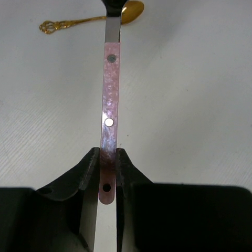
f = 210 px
Given 430 millimetres, is the ornate gold spoon at column 90, row 20 nearer the camera than that?
[a] No
[b] Yes
b

Work out how far the spot at column 164, row 115 is from the camera's viewpoint.
[a] 336 millimetres
[b] 473 millimetres
a

Depth to the pink-handled spoon at column 110, row 105, please.
[a] 143 millimetres
[b] 286 millimetres
[c] 35 millimetres
[d] 71 millimetres
a

Looking at this photo, what's the depth of the spot at column 15, row 117?
[a] 298 millimetres
[b] 478 millimetres
a

I'm trying to figure out if the spot at column 110, row 194 or the spot at column 47, row 171 is closer to the camera. Which?
[a] the spot at column 47, row 171
[b] the spot at column 110, row 194
b

which of the spot at column 108, row 183 and the spot at column 240, row 81 does the camera see from farther away
[a] the spot at column 240, row 81
[b] the spot at column 108, row 183
a

Along the viewing direction, how far away is the spot at column 35, row 116?
[a] 139 millimetres
[b] 303 millimetres
b

